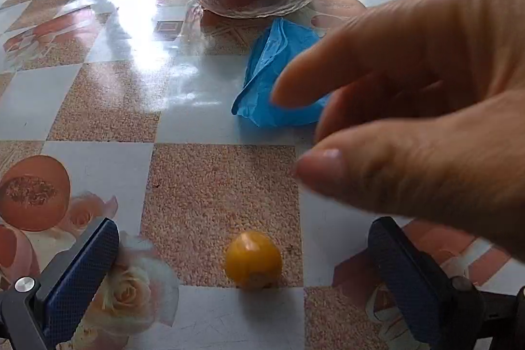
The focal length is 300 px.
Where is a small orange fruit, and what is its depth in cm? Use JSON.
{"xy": [253, 259], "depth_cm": 9.2}
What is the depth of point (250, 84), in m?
0.131
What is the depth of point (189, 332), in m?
0.091
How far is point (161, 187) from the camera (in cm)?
12.5
